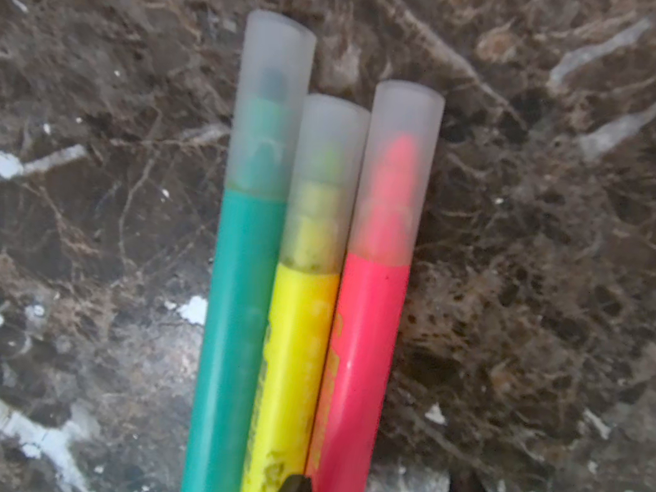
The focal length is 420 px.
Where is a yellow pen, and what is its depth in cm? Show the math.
Position in the image: (333, 128)
Edges: (268, 326), (329, 336)
Apparent span = sqrt((329 - 268)^2 + (336 - 326)^2) = 62 px
True span: about 1.4 cm
Depth = focal length * true span / apparent span = 420 * 1.4 / 62 = 9.5 cm
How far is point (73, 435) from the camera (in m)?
0.122
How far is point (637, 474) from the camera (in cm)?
10.5
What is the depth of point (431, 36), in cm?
9.7
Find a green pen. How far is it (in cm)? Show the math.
Position in the image: (279, 45)
Edges: (209, 298), (268, 307)
Apparent span = sqrt((268 - 209)^2 + (307 - 298)^2) = 60 px
True span: about 1.4 cm
Depth = focal length * true span / apparent span = 420 * 1.4 / 60 = 9.8 cm
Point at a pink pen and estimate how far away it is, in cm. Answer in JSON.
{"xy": [408, 107], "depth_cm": 8.9}
